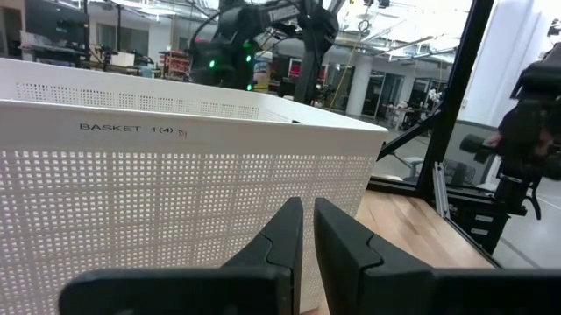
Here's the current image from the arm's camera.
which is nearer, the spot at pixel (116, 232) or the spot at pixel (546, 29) the spot at pixel (116, 232)
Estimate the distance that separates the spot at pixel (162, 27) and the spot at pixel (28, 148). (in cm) 498.6 centimeters
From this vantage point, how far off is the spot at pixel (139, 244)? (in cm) 16.7 centimeters
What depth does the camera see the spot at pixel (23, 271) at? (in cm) 14.4 centimeters
